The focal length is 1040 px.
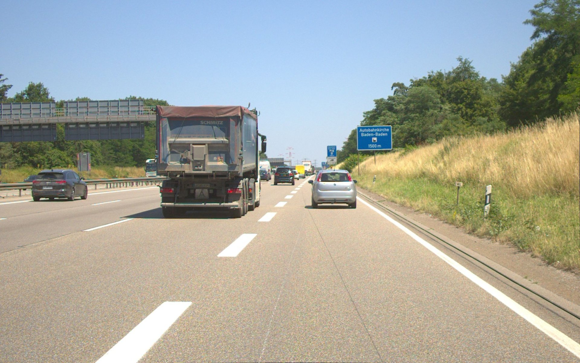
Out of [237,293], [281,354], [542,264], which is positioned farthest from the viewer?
[542,264]

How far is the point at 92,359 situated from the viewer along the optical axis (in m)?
8.31

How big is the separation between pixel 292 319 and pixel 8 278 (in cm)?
519

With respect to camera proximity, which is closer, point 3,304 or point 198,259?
point 3,304

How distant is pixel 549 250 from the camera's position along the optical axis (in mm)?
17039

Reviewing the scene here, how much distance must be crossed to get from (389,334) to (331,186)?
28318mm

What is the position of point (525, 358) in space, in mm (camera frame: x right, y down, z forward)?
(1902, 1438, 8303)

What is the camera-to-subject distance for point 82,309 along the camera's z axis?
36.1ft

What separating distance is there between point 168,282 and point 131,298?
66.9 inches

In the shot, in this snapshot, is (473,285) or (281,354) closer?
(281,354)

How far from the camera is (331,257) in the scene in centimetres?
1755

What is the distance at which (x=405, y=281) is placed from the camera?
13960 millimetres

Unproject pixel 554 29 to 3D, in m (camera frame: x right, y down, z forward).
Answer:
(18.79, -10.35, 72.88)

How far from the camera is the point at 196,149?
29.2 meters

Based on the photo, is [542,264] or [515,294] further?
[542,264]

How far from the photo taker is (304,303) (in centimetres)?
1163

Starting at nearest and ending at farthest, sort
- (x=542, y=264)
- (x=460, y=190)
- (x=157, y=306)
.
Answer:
(x=157, y=306) → (x=542, y=264) → (x=460, y=190)

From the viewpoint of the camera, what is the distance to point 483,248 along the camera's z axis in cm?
1965

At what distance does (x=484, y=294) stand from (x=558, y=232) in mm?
6960

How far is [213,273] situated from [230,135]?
578 inches

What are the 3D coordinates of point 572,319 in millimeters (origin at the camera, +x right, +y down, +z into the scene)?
(2890, 1432, 10530)

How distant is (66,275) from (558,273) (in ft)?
23.0

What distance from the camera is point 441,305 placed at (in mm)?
11551
